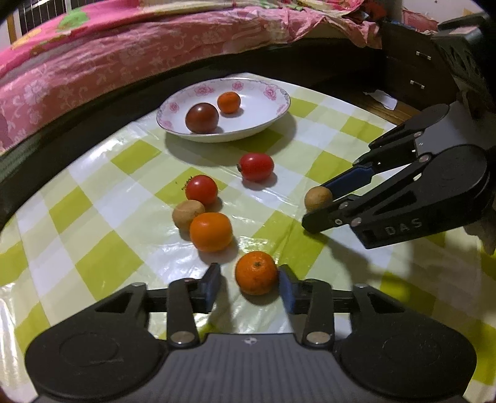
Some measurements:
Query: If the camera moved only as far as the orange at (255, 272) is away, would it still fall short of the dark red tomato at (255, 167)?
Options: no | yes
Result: yes
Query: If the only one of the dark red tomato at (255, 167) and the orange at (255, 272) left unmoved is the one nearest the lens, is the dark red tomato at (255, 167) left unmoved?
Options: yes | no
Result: no
